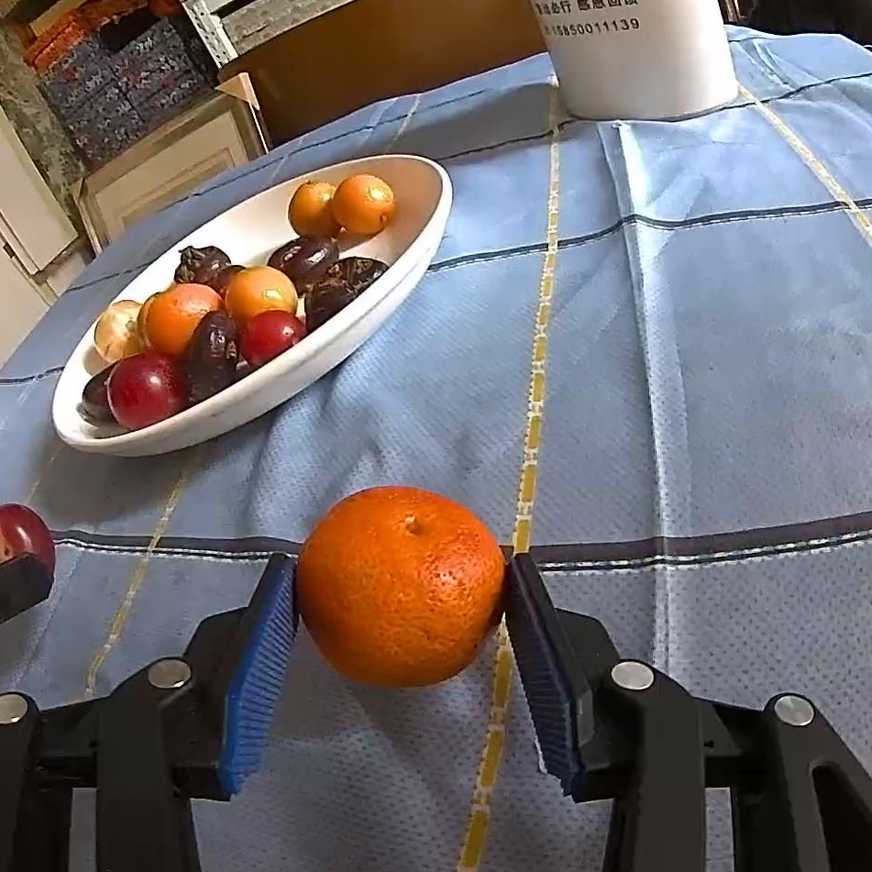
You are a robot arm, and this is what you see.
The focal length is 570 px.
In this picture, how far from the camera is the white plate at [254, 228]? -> It's roughly 15.1 in from the lens.
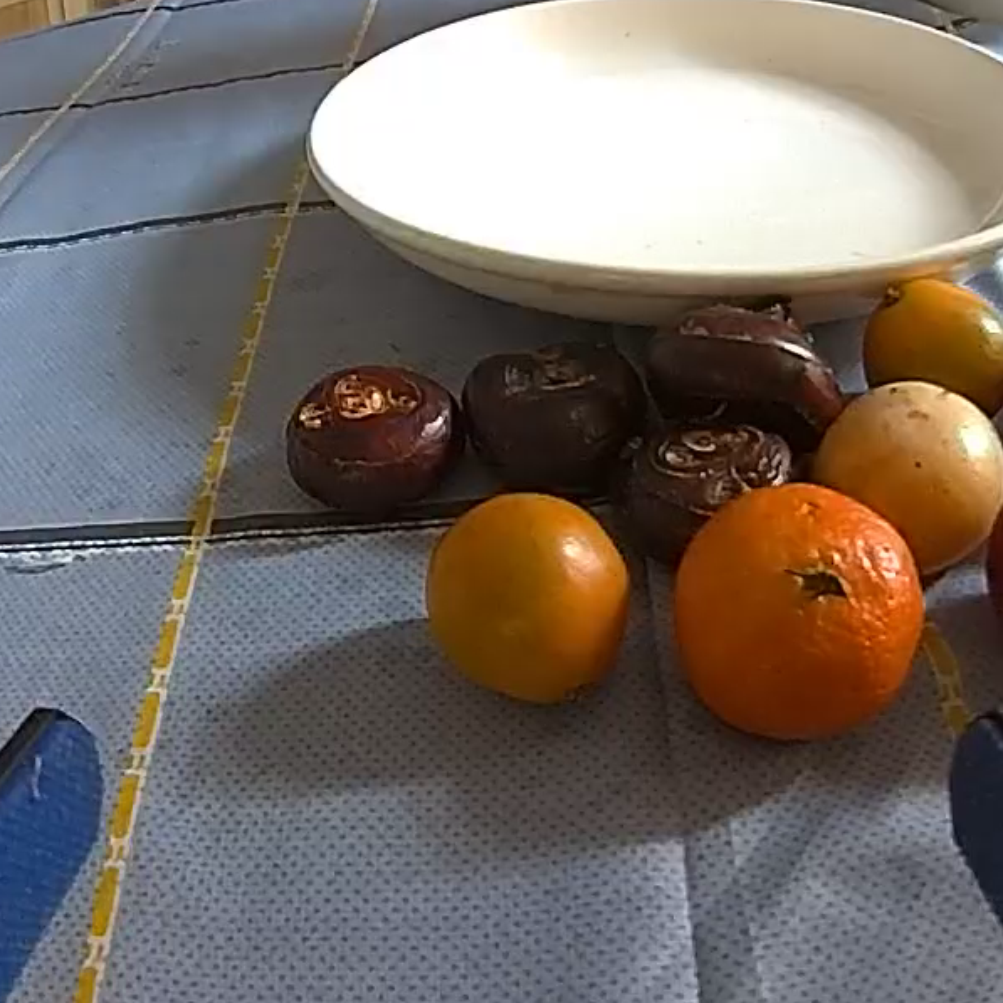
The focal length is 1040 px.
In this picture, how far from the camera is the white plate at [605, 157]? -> It's roughly 14.1 in from the lens.
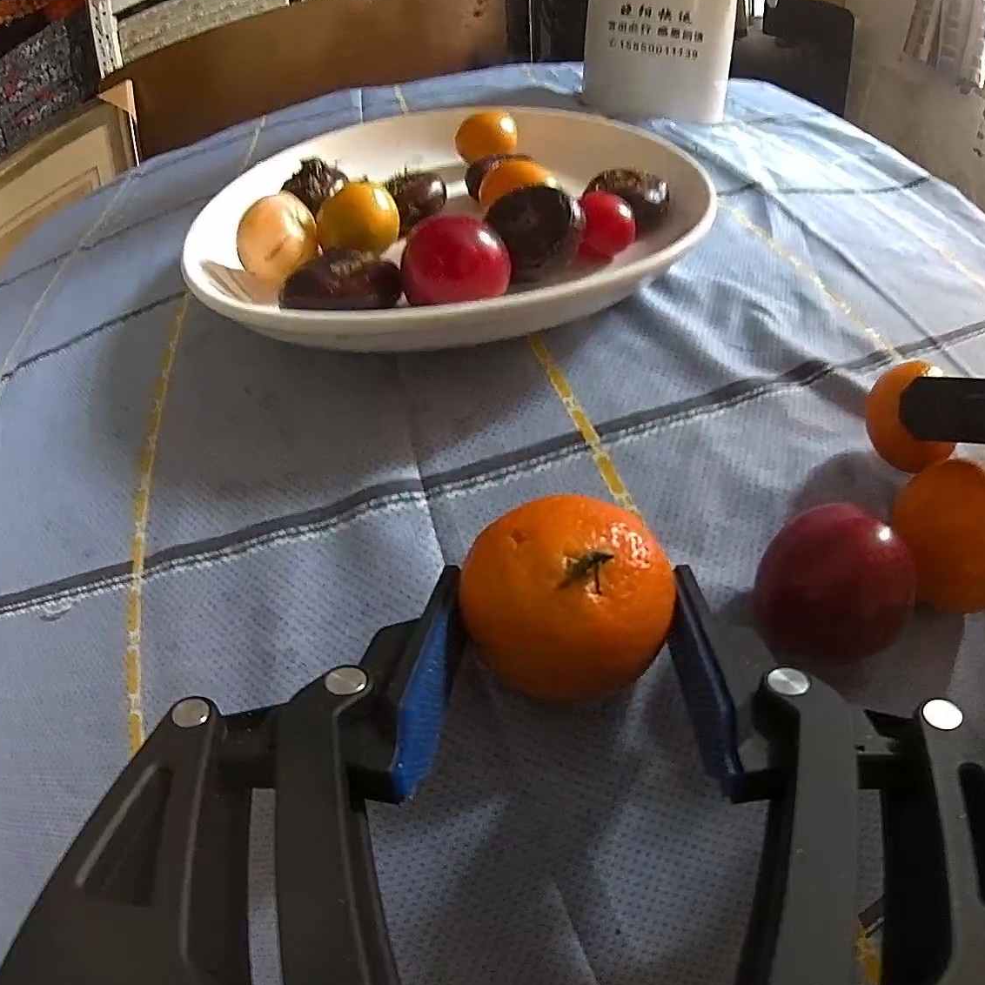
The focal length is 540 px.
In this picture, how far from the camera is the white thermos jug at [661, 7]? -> It's roughly 12.8 in from the lens.
